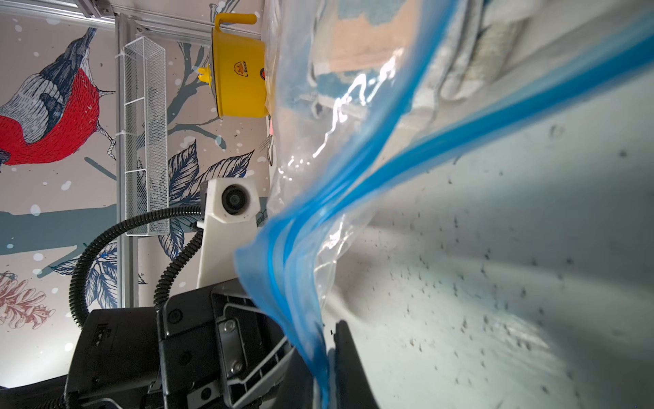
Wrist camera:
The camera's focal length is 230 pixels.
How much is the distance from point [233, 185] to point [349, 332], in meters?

Approx. 0.134 m

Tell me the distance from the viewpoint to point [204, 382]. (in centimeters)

Approx. 14.3 cm

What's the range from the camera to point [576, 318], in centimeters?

Approx. 6.8 cm

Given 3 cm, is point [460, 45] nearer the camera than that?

No

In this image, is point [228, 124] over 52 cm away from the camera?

Yes

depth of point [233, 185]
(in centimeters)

Approx. 17.7 cm

